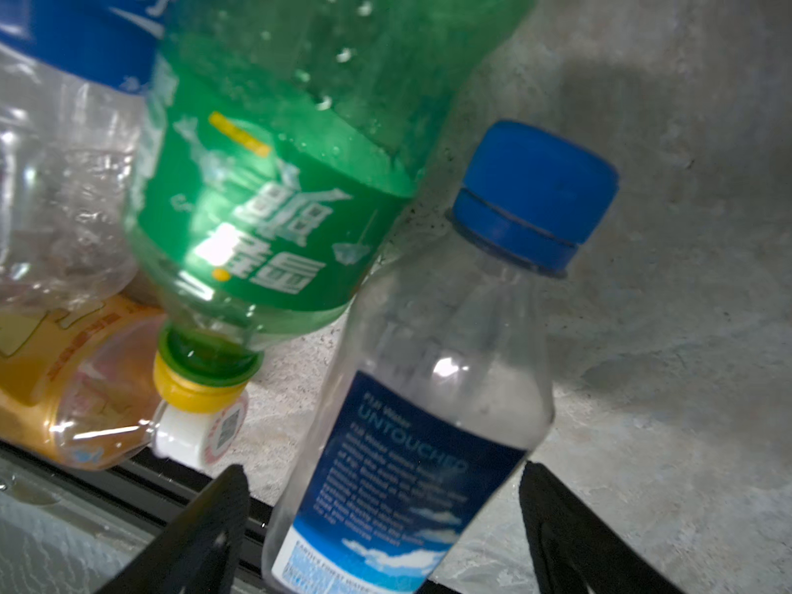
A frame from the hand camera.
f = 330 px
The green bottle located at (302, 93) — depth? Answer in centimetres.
5.4 centimeters
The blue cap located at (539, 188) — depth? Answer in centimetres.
6.4 centimeters
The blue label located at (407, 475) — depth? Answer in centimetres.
7.6 centimeters
